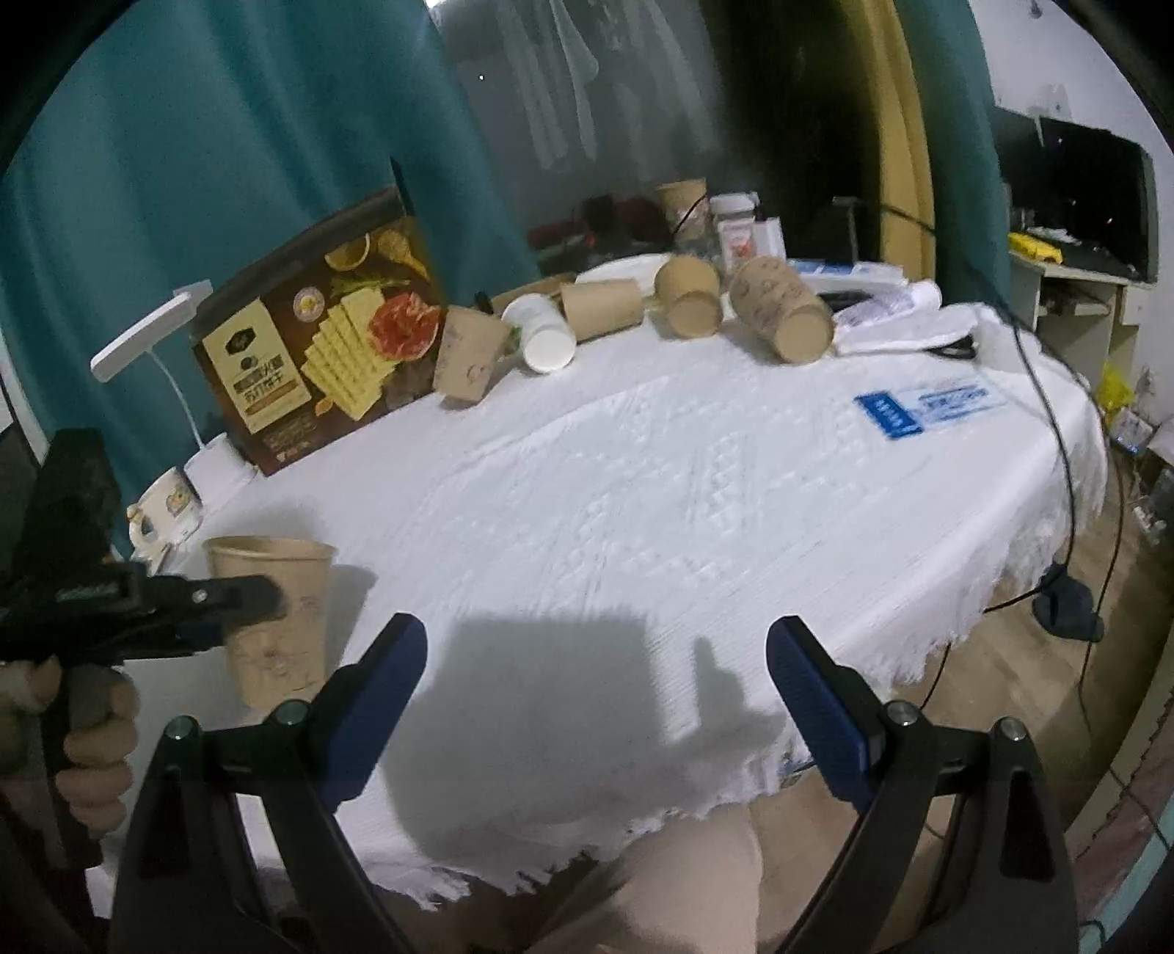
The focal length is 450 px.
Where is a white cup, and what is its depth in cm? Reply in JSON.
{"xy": [547, 335], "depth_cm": 43.1}
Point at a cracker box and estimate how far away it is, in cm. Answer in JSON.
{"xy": [323, 331], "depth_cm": 44.3}
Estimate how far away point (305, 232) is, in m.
0.375
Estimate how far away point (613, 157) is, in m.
0.863
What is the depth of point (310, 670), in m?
0.193
